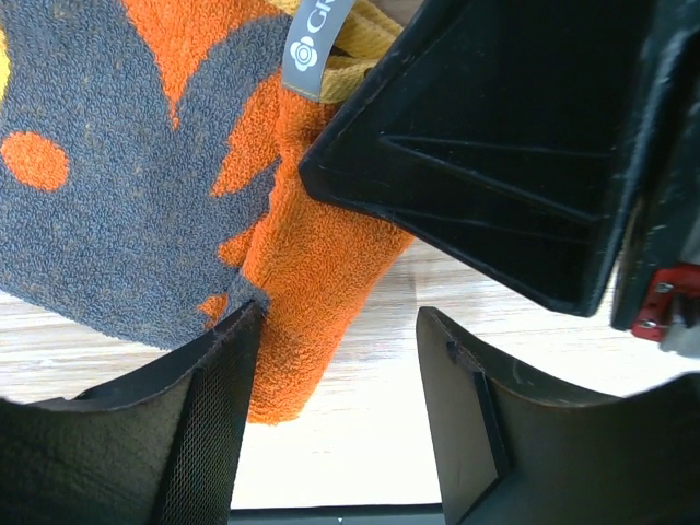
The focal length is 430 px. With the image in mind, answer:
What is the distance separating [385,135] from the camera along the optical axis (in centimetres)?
8.7

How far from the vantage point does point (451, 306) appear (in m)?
0.160

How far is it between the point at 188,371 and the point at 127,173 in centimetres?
7.4

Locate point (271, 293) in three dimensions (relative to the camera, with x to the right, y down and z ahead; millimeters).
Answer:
(-25, 9, 137)

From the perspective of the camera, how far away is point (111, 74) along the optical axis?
121 mm

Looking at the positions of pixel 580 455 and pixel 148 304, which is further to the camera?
pixel 148 304

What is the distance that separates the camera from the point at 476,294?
15.7cm

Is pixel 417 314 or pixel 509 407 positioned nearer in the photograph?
pixel 509 407

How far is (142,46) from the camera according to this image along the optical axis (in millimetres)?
118

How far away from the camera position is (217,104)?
12.3 centimetres

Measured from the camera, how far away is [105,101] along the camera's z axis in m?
0.124

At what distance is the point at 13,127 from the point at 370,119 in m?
0.113

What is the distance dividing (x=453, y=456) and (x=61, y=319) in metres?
0.156

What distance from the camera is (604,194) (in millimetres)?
60

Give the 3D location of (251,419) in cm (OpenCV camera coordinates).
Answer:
(-3.5, 5.4, 15.0)

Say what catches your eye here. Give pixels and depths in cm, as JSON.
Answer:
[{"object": "orange towel", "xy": [312, 257], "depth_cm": 13.0}]

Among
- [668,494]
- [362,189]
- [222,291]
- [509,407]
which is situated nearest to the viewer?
[668,494]

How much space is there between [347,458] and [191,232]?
125 millimetres
